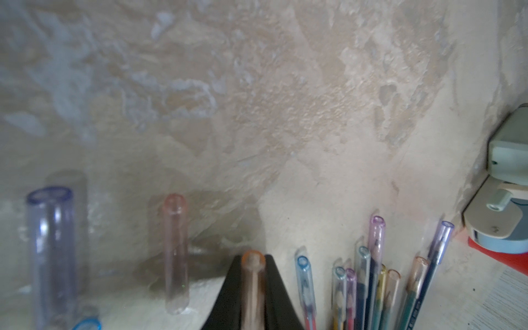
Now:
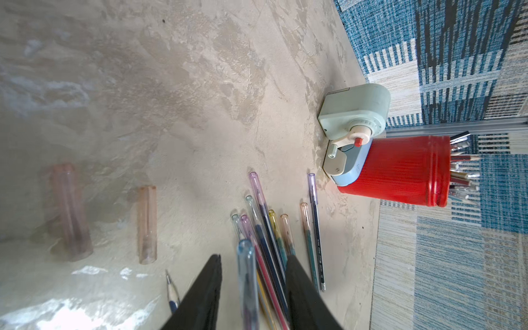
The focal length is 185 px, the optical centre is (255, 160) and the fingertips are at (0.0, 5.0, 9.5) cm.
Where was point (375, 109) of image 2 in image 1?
out of view
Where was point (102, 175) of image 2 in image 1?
[212, 208]
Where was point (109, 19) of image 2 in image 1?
out of view
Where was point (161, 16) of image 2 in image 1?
out of view
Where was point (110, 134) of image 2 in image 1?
[231, 156]
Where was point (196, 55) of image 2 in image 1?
[364, 35]
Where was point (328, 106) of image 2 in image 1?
[518, 128]
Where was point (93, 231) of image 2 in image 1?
[191, 271]
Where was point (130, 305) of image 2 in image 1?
out of view
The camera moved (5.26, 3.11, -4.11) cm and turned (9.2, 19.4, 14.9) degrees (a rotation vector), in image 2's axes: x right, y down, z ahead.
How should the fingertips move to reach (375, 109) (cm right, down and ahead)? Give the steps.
Same point in image 1: out of view, so can't triangulate
Depth ≈ 24.4 cm
Right of the camera ≈ 15.8 cm
Down from the camera ≈ -6.3 cm
From the fingertips = (right, down, depth) - fingertips = (15.8, -6.3, 24.4) - (0.0, 5.0, 9.5) = (15.8, -11.3, 14.9) cm
Between the fingers? no
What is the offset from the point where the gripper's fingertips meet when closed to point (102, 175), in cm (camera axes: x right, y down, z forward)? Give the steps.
Same point in image 1: (212, 208)
Lens distortion: small
With the camera's turn undone = (212, 208) rotated by (-9.2, -19.4, -14.9) degrees = (155, 272)
Parallax in y = 272 - 175 = 97 px
Pixels from centre = 272 - 160 = 112 px
Depth = (focal length * move down - pixels from centre * move ahead) / parallax = (185 * 3.11 - 112 * (-4.11)) / 97 = (575.35 - (-460.32)) / 97 = 1035.67 / 97 = 10.7 cm
Right of the camera = (x - centre x) * depth / focal length = (102 - 255) * 10.7 / 185 = -8.8 cm
Down from the camera = (y - centre y) * depth / focal length = (175 - 160) * 10.7 / 185 = 0.9 cm
From the fingertips = (right, down, depth) - fingertips = (-8.8, 0.9, 10.7) - (0.0, 5.0, 9.5) = (-8.8, -4.1, 1.2) cm
Between the fingers? no
